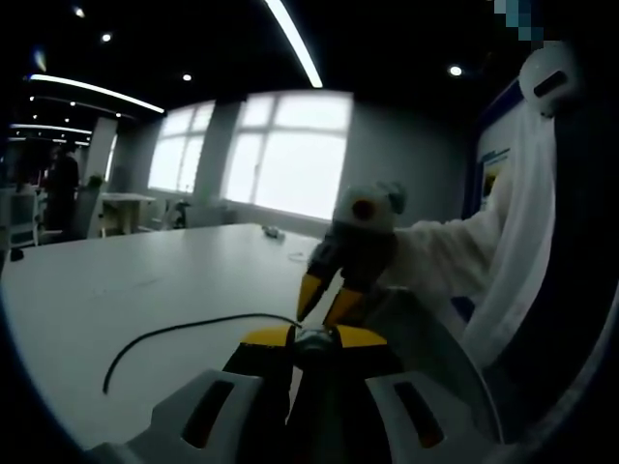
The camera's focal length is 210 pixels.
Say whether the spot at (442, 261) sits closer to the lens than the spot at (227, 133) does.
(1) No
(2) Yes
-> 2
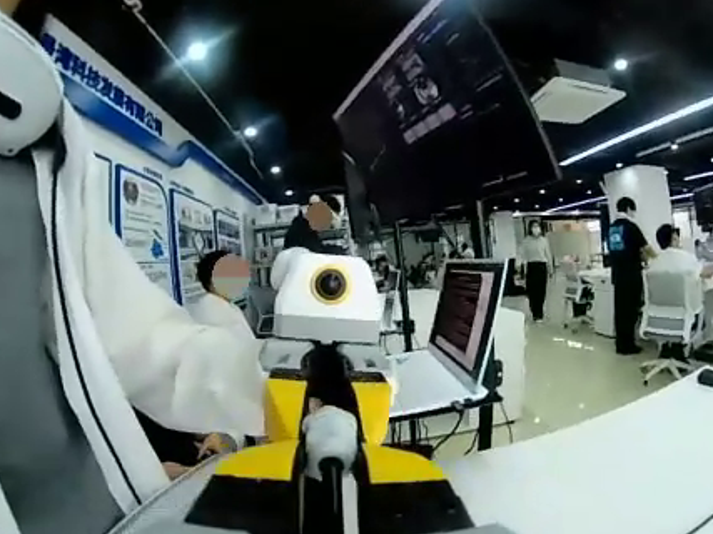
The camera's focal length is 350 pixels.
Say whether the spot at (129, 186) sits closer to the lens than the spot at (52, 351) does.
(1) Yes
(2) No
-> 2
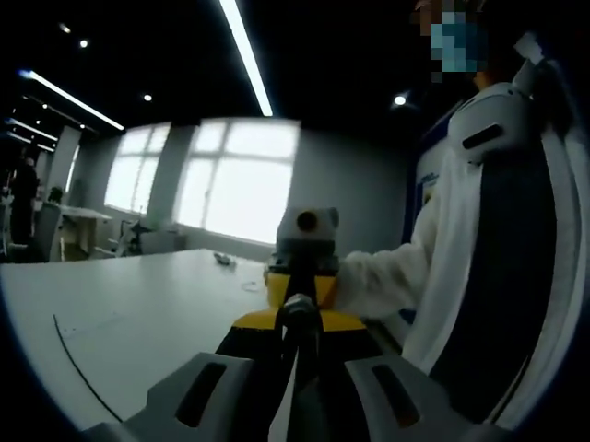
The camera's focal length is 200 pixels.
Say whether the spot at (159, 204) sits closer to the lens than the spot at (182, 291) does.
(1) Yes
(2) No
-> 2
